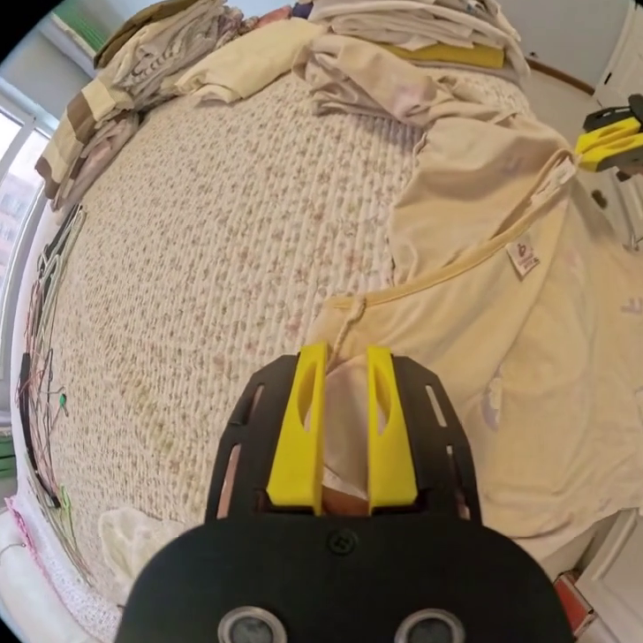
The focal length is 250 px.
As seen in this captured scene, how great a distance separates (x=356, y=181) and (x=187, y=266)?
8.32 inches

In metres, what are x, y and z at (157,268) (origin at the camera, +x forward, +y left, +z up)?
(0.297, 0.221, 0.074)

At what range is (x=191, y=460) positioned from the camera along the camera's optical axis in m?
0.232

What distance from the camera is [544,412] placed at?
0.452ft

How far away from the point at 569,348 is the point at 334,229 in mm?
234

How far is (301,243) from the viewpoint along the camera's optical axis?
0.769 ft

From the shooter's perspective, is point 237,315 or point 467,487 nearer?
point 467,487

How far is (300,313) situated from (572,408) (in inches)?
10.31

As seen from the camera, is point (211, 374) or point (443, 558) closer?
point (443, 558)

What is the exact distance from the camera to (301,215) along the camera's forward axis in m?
0.240

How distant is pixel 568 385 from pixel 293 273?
26.3 centimetres

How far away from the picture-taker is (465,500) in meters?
0.051

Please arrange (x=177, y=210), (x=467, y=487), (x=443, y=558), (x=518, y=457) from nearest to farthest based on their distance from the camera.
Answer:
(x=443, y=558) → (x=467, y=487) → (x=518, y=457) → (x=177, y=210)

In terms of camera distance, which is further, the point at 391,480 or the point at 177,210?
the point at 177,210

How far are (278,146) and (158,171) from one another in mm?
252

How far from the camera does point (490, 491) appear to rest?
13.8 centimetres

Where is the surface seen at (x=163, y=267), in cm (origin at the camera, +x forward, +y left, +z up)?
(29.3, 20.8, 7.4)

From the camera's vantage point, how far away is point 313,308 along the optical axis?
219 mm

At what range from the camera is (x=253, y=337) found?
0.765 feet

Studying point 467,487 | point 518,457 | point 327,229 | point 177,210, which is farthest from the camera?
point 177,210

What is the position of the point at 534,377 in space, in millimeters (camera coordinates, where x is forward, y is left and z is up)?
(143, -163, -40)

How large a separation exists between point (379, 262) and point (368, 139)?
160 mm

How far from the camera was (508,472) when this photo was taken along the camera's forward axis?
13.6cm
